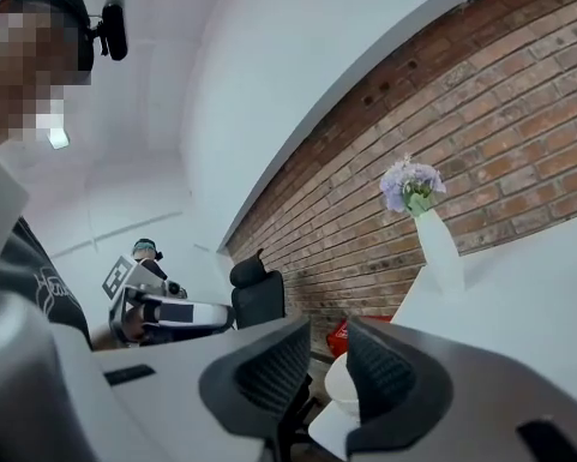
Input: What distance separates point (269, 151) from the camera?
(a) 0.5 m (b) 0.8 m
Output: (b) 0.8 m
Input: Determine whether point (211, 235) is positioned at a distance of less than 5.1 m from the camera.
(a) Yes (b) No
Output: (a) Yes
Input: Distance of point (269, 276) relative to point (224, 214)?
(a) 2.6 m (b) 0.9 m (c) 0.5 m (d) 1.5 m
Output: (b) 0.9 m
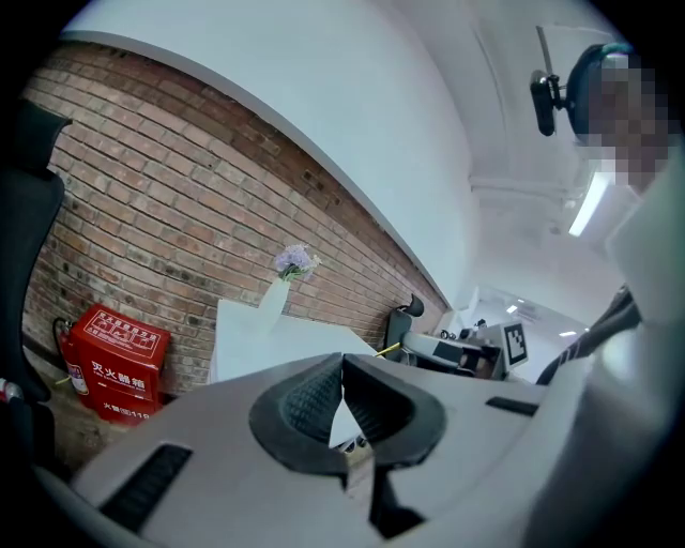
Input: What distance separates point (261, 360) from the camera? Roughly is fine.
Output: 0.4 m
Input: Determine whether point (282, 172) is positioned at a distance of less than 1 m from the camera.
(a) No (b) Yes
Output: (b) Yes
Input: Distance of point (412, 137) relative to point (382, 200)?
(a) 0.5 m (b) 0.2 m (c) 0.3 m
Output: (a) 0.5 m
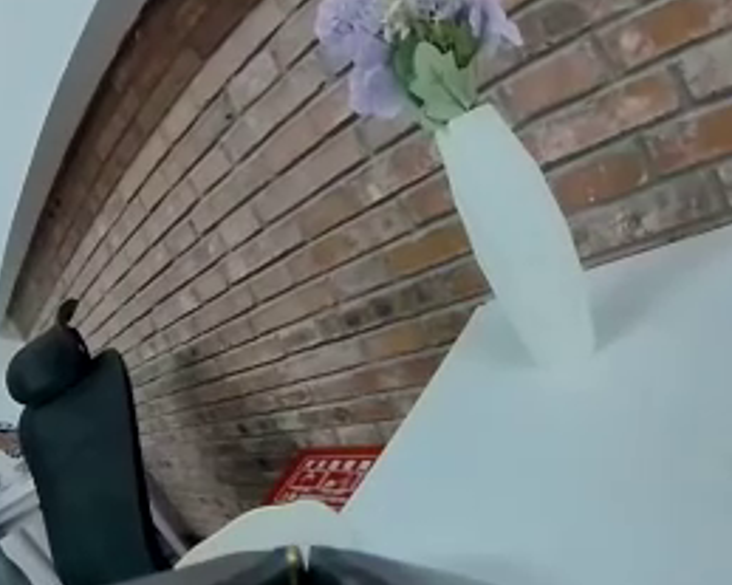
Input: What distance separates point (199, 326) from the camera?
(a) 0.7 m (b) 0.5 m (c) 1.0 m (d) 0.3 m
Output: (c) 1.0 m
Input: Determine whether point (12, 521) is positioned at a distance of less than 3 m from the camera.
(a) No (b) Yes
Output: (b) Yes
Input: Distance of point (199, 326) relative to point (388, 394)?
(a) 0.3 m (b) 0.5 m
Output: (b) 0.5 m
